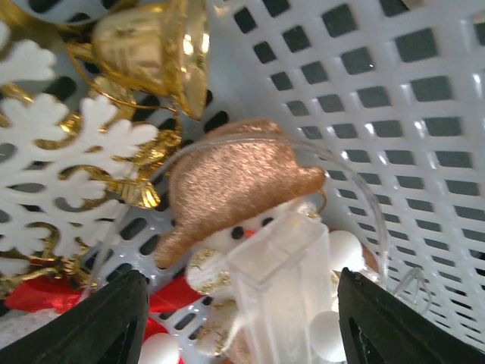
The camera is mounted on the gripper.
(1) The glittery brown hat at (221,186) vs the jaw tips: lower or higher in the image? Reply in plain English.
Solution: The glittery brown hat at (221,186) is higher in the image.
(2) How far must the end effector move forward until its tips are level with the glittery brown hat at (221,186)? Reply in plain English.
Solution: The remaining forward travel before the fingers are even with the glittery brown hat at (221,186) is 0.4 inches.
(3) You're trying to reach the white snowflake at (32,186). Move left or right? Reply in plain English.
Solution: Aligning the TCP with the white snowflake at (32,186) requires a shift to the left.
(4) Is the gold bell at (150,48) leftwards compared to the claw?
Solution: yes
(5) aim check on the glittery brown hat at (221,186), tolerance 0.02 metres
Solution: no
